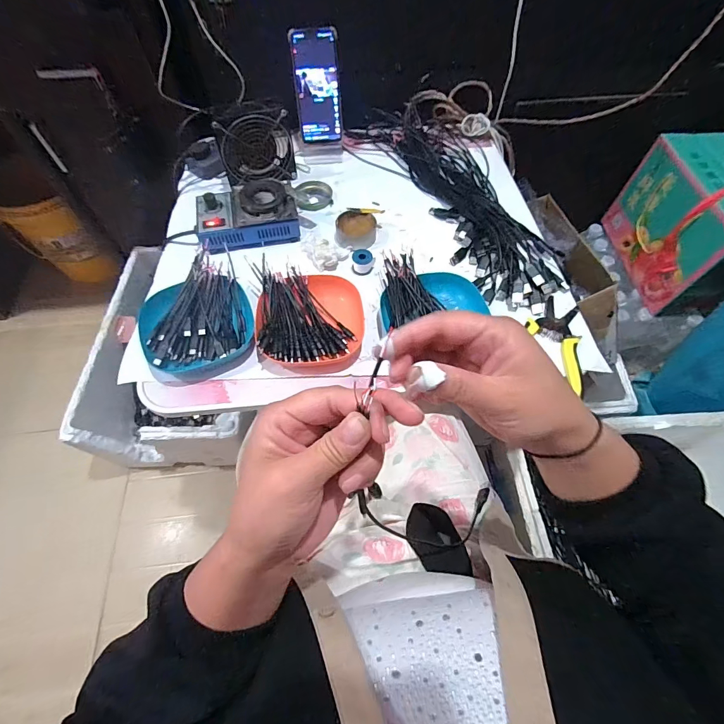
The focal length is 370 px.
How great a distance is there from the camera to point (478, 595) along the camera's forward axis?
0.28m

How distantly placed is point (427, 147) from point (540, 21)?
0.29 meters

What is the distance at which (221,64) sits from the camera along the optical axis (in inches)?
25.05

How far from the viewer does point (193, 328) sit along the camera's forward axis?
0.48 metres

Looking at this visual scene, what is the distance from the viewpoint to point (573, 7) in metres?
0.66

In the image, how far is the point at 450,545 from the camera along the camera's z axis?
0.39 metres

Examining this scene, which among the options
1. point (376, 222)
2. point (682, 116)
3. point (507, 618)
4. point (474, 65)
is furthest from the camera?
point (682, 116)

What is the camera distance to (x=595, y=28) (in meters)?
0.67

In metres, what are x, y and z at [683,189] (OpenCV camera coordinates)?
(0.671, -0.360, 0.783)

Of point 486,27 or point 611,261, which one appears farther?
point 611,261

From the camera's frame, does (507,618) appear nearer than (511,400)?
No

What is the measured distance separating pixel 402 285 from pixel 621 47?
649 mm

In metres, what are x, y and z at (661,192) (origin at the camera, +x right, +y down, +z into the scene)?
(0.662, -0.375, 0.830)

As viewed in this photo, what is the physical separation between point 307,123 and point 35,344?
1146 mm

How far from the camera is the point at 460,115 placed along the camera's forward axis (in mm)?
704

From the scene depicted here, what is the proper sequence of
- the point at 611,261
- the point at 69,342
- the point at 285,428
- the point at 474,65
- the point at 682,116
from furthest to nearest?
the point at 69,342 → the point at 611,261 → the point at 682,116 → the point at 474,65 → the point at 285,428

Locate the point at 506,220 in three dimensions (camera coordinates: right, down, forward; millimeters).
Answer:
(223, -218, 578)

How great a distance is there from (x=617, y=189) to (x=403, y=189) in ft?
2.10

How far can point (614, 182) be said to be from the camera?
3.050 ft

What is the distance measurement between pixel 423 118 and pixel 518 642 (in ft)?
2.71

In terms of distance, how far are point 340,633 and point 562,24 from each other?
0.97 metres

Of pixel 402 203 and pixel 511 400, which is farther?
pixel 402 203

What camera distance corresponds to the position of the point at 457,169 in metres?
0.67
